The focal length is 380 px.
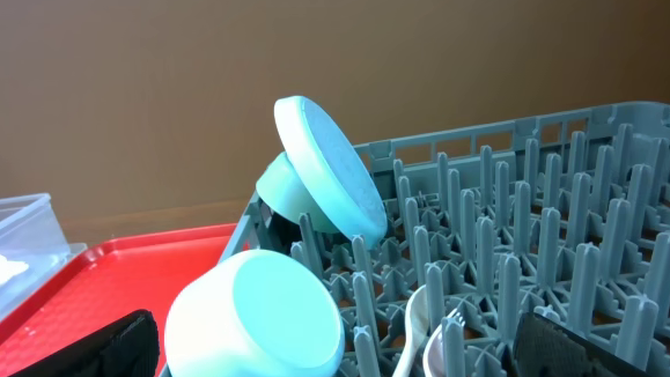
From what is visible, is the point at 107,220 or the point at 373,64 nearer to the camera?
the point at 373,64

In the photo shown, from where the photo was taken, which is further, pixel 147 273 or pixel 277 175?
pixel 147 273

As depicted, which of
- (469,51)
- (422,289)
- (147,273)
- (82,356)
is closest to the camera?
(82,356)

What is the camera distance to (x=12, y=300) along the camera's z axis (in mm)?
480

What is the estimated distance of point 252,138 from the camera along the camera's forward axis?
63.1 centimetres

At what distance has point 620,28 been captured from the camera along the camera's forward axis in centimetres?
52.3

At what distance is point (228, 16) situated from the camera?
55.9 cm

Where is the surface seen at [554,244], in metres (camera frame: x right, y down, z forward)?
(0.186, 0.047, 0.314)

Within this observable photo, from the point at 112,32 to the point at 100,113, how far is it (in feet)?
0.456

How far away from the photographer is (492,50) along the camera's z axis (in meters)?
0.548

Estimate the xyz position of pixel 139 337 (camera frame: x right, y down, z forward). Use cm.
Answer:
(-4.5, 3.4, 8.6)

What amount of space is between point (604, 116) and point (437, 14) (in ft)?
0.852

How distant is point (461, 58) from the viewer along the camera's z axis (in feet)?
1.825

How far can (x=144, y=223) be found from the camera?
655mm

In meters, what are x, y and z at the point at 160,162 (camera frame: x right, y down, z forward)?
(-0.309, -0.046, 0.663)

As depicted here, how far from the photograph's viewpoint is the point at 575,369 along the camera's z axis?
0.234 feet

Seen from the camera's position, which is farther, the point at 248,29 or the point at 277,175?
the point at 248,29

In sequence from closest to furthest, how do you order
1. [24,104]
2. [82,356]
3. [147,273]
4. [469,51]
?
[82,356], [147,273], [469,51], [24,104]

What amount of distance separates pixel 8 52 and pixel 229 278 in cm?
66.0

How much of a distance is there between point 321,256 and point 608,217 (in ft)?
0.923

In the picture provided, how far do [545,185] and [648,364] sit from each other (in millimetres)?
228

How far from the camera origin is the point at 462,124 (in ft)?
1.946

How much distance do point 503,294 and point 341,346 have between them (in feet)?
0.415
